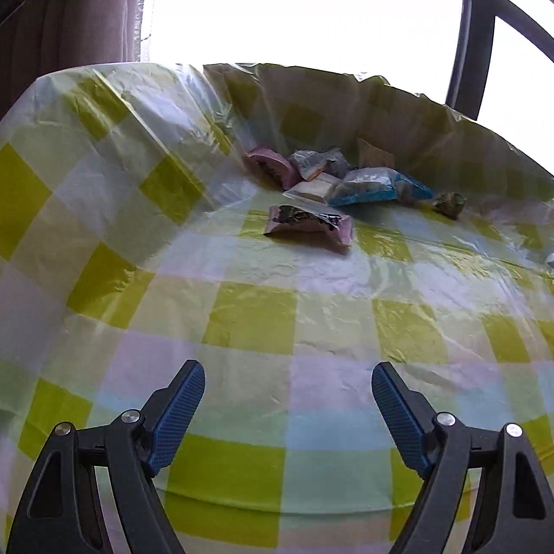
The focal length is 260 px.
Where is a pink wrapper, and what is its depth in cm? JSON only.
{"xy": [285, 217], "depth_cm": 23.3}
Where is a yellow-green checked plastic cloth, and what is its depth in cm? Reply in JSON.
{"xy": [110, 248], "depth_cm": 16.7}
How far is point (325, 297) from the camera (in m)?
0.19
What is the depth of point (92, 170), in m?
0.14
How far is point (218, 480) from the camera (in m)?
0.10
